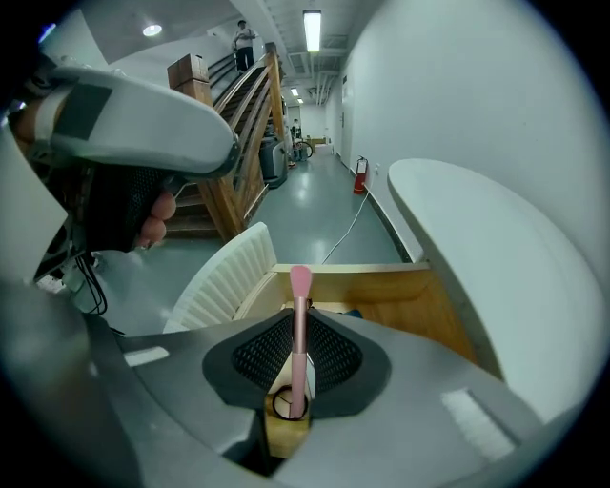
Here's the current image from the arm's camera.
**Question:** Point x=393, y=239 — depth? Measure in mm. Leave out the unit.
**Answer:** 1038

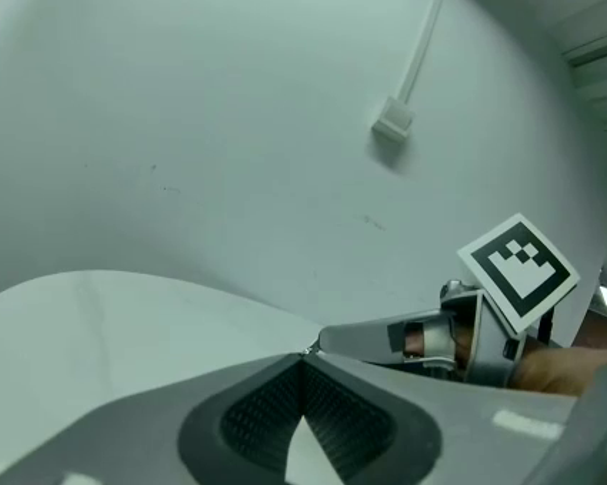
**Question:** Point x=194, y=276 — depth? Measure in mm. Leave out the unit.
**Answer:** 529

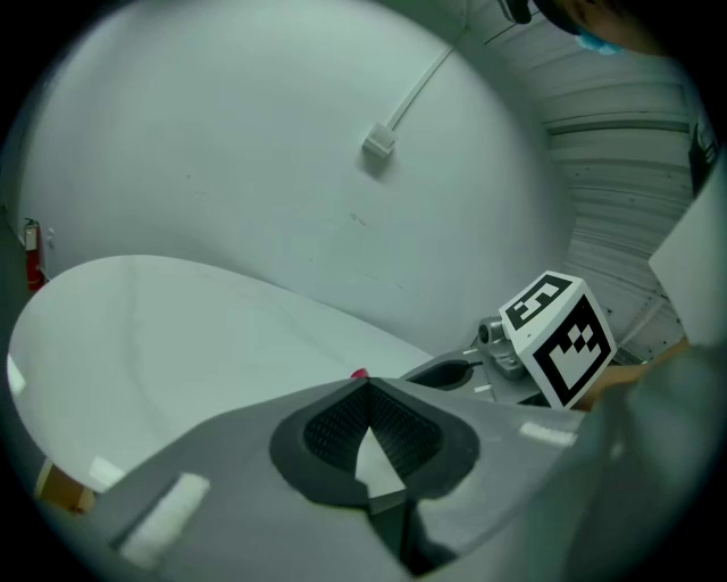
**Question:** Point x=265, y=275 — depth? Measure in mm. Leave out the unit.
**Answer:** 520

